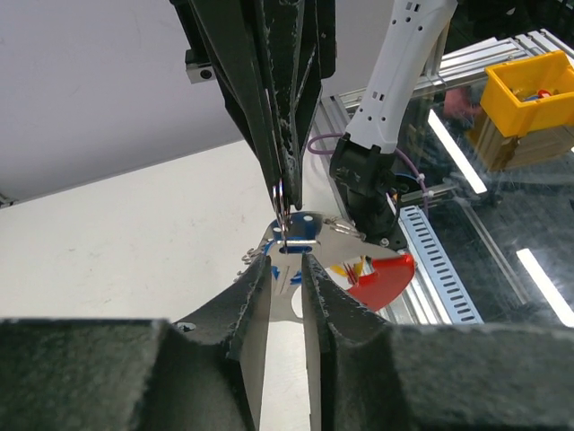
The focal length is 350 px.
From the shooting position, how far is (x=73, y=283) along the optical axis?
0.608 meters

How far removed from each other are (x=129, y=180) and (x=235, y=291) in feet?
2.331

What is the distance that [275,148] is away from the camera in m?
0.138

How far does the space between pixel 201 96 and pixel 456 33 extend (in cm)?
187.1

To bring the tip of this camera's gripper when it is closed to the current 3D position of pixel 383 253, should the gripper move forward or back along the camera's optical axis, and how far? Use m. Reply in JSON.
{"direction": "forward", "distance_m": 0.030}

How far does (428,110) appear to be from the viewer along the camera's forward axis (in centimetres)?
70.4

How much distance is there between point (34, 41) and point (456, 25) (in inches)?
85.14

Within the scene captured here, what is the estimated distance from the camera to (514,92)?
674 mm

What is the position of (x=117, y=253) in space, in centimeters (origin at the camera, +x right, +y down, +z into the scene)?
(-30.7, 6.2, 62.9)

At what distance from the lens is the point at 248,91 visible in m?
0.132

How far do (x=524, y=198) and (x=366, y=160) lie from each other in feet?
0.955

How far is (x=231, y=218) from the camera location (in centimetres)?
63.1

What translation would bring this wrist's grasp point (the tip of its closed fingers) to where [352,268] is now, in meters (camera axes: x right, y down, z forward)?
(0.034, 0.008, 0.035)

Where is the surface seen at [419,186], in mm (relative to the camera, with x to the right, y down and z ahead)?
(227, -56, 604)

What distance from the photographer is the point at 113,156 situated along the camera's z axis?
30.21 inches

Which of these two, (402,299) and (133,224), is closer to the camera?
(402,299)

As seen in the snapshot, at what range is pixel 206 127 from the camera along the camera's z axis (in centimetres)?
75.4

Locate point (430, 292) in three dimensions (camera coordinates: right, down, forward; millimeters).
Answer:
(204, 105, 500)

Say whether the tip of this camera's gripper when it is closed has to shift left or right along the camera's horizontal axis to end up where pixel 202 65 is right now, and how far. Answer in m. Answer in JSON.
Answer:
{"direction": "left", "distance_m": 0.044}

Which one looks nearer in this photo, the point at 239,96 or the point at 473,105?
the point at 239,96

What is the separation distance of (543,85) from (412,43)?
0.450m

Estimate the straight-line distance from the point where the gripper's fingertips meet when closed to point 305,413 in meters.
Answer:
0.368

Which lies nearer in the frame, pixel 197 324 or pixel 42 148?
pixel 197 324

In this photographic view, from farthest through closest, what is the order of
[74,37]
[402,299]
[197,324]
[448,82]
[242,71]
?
[448,82]
[74,37]
[402,299]
[242,71]
[197,324]

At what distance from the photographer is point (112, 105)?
0.668 metres

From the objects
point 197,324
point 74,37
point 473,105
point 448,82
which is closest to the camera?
point 197,324

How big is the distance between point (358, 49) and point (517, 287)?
1.693 feet
